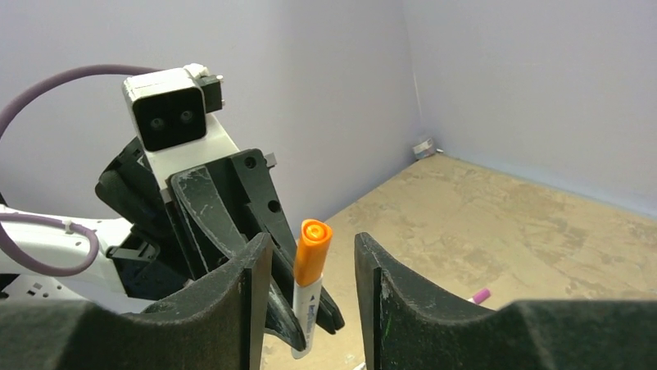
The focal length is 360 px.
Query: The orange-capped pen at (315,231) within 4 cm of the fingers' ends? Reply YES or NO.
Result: YES
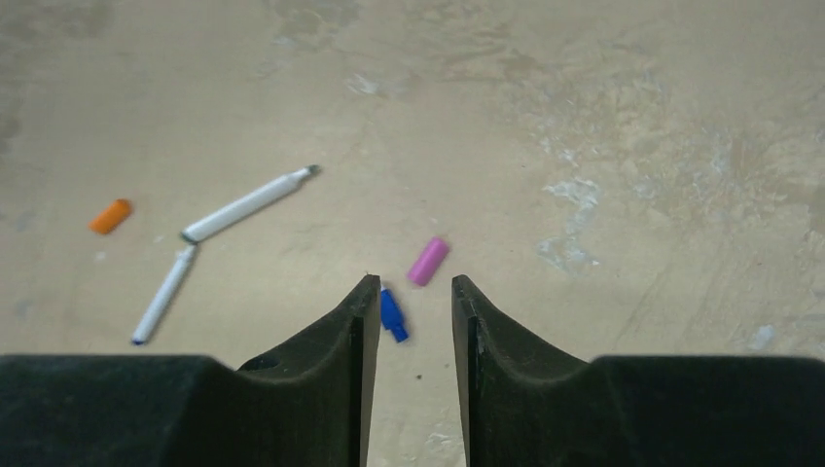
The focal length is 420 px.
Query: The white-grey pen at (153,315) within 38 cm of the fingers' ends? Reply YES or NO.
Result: YES
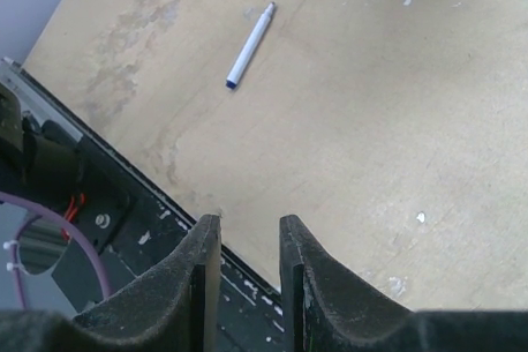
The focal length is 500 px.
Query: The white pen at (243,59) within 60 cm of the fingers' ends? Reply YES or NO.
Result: YES
